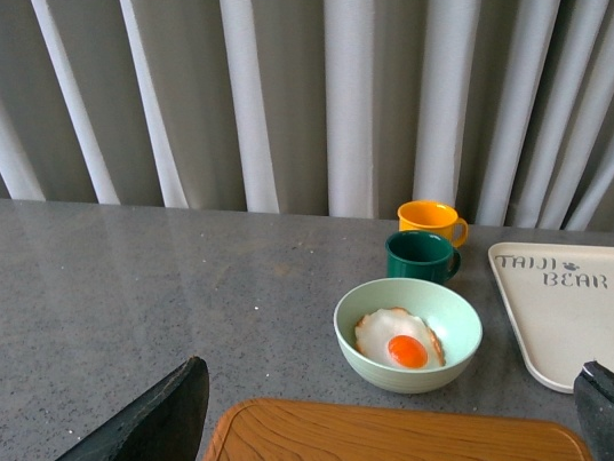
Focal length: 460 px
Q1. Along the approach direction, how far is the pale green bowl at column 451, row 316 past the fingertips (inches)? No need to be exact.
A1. That'd be 11 inches.

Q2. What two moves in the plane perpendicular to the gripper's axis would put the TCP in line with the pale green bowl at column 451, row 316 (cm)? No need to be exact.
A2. To line the gripper up with the pale green bowl at column 451, row 316 in its own frame, it should move 9 centimeters to the right and 18 centimeters down.

